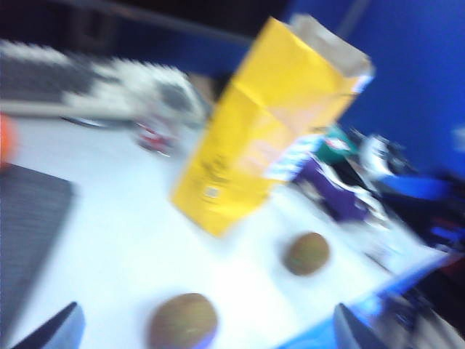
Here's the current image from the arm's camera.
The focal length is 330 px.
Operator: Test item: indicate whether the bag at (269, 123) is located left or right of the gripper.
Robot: right
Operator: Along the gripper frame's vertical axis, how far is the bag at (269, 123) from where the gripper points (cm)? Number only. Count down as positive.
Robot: 4
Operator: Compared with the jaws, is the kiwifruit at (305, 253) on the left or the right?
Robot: right
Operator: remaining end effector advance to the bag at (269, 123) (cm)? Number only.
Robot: 27
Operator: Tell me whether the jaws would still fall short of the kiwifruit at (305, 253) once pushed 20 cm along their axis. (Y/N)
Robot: Y
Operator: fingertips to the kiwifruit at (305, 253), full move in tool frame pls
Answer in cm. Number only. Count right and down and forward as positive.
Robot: 10, 23, 28
